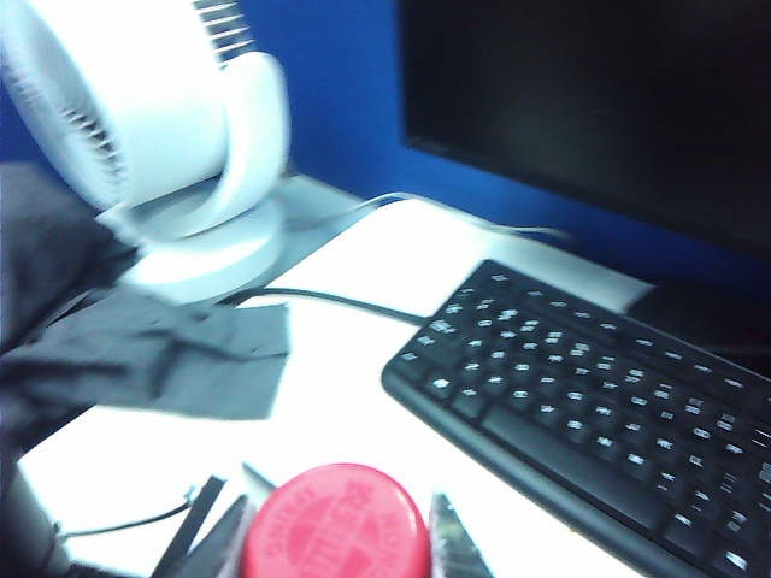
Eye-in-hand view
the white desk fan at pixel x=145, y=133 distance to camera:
419 millimetres
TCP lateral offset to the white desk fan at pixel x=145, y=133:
left 187 millimetres
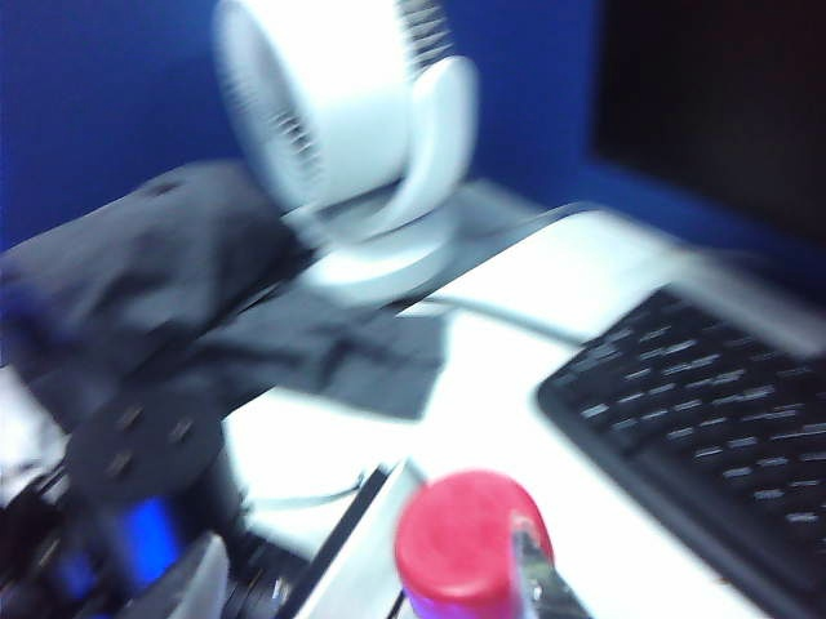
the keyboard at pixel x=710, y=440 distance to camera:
364 millimetres
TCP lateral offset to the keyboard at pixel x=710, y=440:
right 184 millimetres
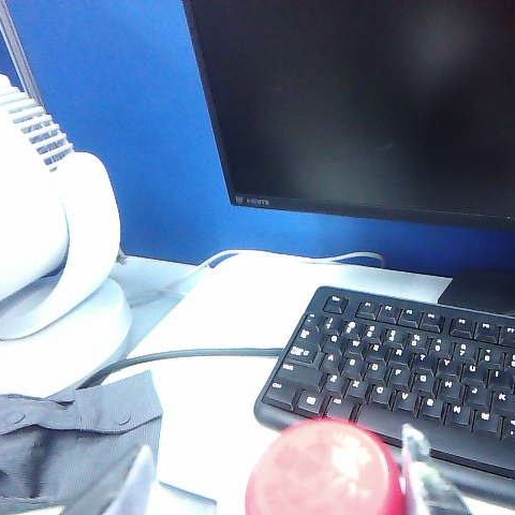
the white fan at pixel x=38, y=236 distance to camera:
433 millimetres
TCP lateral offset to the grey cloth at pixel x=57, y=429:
left 192 millimetres
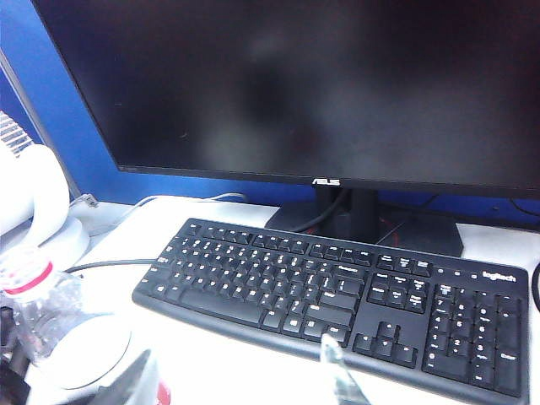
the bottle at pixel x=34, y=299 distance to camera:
262 millimetres
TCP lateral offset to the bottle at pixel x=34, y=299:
left 157 millimetres
